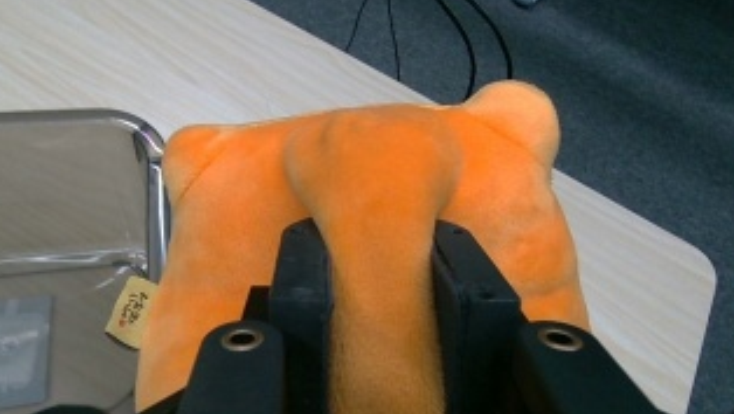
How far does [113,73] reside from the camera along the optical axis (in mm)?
429

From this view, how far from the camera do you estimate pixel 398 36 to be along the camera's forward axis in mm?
1479

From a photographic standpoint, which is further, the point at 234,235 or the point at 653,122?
the point at 653,122

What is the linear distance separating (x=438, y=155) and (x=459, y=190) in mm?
10

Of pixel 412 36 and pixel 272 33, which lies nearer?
pixel 272 33

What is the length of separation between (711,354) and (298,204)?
4.226 ft

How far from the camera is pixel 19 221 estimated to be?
0.310m

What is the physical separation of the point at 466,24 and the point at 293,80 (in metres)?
1.222

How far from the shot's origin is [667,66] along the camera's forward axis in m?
1.591

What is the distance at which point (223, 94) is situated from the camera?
1.440 feet

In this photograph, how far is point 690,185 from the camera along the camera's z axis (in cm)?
135.7

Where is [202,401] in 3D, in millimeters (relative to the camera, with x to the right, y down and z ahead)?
(-19, 23, 57)

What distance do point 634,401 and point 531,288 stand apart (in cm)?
5.4

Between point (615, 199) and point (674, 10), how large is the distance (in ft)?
2.815

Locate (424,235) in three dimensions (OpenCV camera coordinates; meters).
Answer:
(0.010, 0.005, 0.094)

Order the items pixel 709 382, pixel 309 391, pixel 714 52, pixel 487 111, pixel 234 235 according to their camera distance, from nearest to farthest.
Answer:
1. pixel 309 391
2. pixel 234 235
3. pixel 487 111
4. pixel 709 382
5. pixel 714 52

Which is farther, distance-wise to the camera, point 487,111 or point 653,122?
point 653,122

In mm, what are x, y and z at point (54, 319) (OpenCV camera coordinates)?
(-208, 75, 320)

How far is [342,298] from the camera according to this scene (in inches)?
3.42

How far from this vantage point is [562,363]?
0.067 m

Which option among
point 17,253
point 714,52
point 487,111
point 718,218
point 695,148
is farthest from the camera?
point 714,52

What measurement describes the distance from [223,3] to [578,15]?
1.465m

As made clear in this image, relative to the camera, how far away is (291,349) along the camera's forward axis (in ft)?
0.245
